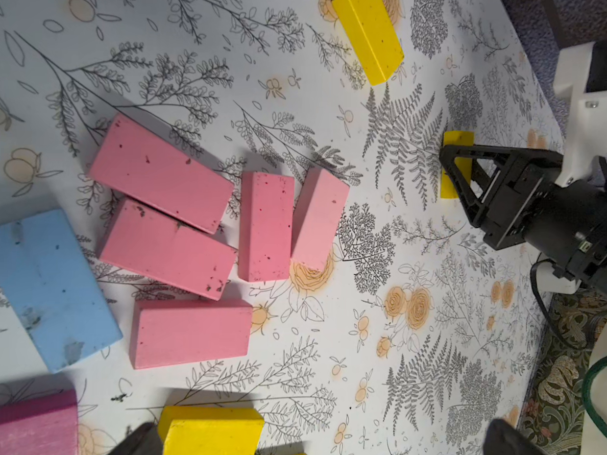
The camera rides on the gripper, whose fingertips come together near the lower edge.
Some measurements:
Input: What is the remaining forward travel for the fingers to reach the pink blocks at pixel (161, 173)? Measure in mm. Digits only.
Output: 91
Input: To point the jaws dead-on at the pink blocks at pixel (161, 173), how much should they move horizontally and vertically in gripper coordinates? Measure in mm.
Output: left 73 and up 48
